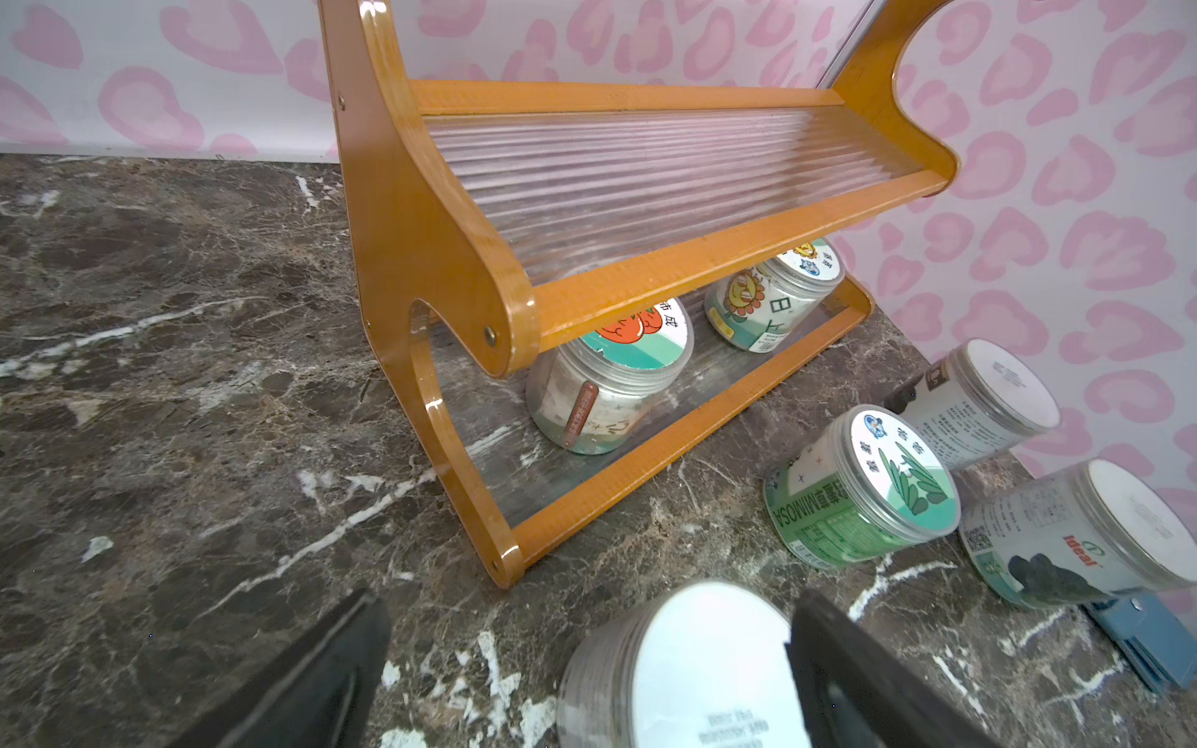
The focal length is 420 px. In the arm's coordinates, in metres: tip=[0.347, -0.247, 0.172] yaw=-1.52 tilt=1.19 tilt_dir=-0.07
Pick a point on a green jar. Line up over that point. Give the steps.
Green jar: pixel (841, 510)
Where the gripper would land: (493, 687)
Offset right in the picture ≈ 0.202 m
Offset up in the picture ≈ 0.086 m
Picture right, in the arm's axes = (cos(yaw), sin(yaw)) = (cos(-1.52), sin(-1.52)) = (0.051, -0.999)
Picture up, in the arm's axes = (-sin(yaw), cos(yaw)) = (0.999, 0.051)
Move = offset right × picture right + offset up × picture up = 0.202 × (0.051, -0.999) + 0.086 × (0.999, 0.051) = (0.096, -0.197) m
Goal = tip + move = (0.347, -0.247) + (0.096, -0.197) = (0.443, -0.444) m
Length of the move = √(0.096² + (-0.197)²) = 0.219 m
Lined up before the move (within 0.02 m)? 0.219 ≥ 0.02, so no
